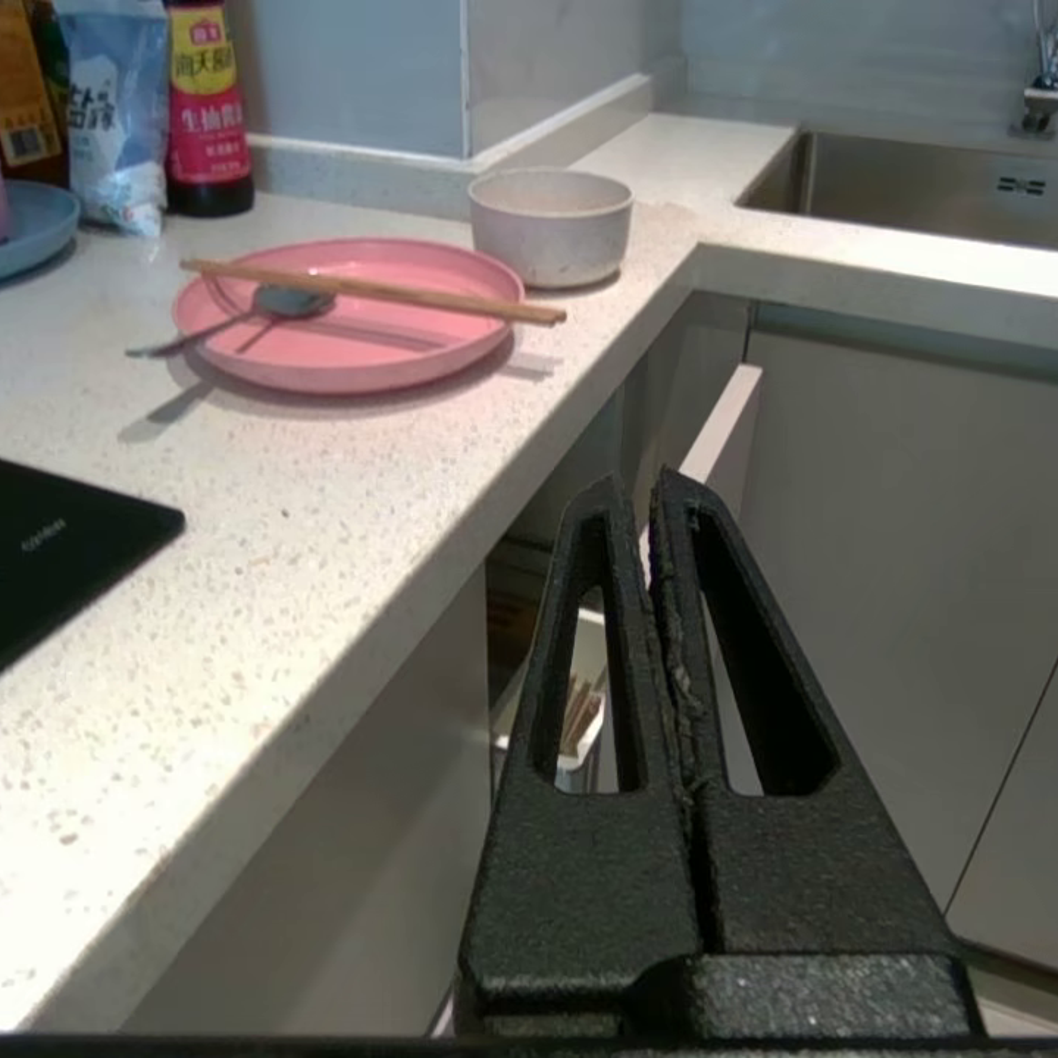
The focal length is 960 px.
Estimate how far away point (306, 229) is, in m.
0.750
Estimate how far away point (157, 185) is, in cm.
72.6
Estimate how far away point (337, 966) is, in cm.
48.1
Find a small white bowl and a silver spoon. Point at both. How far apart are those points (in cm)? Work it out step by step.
Small white bowl: at (551, 225), depth ≈ 61.3 cm
Silver spoon: at (225, 325), depth ≈ 52.7 cm
Offset in the image plane ≈ 19.8 cm
Depth offset = 61.3 - 52.7 = 8.6 cm
Distance = √(offset in the image plane² + depth offset²) = √(19.8² + 8.6²) = 21.6 cm
